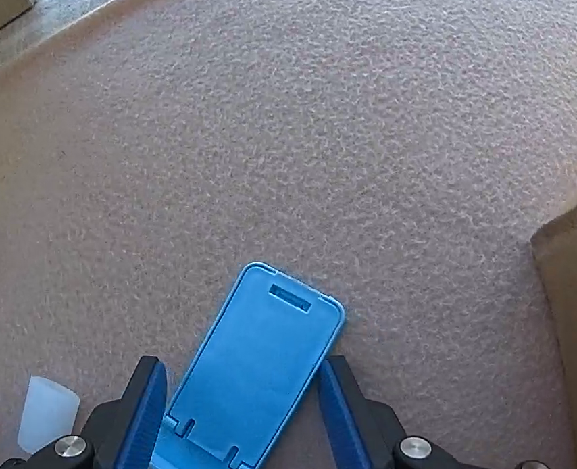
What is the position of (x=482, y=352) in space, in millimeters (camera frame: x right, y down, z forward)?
(62, 36, 118)

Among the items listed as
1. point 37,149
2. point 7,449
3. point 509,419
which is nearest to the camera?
point 509,419

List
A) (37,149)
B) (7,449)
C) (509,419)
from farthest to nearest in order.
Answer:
(37,149) → (7,449) → (509,419)

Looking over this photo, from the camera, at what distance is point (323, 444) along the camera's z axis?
0.387ft

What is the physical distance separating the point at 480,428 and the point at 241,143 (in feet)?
0.415

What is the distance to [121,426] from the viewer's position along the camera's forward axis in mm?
80

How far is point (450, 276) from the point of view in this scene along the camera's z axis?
125mm

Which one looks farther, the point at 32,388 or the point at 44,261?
the point at 44,261

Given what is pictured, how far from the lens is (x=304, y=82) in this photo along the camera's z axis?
149 mm

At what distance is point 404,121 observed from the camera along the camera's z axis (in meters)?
0.140

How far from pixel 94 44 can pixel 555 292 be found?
0.720 feet

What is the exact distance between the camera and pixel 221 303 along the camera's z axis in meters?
0.134

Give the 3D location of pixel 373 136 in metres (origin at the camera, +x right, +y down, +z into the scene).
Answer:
(0.030, -0.034, 0.140)

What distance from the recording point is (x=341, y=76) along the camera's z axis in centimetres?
14.8

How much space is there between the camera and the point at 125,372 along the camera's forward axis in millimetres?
133

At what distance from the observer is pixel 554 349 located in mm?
113

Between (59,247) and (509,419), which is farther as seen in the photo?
(59,247)

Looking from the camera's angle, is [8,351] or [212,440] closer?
[212,440]

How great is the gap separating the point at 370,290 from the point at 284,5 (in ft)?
0.405

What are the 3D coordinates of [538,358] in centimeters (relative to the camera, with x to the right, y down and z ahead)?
(8.2, 3.8, 11.4)

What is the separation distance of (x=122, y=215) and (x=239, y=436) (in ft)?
0.294

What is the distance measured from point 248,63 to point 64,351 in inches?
5.27
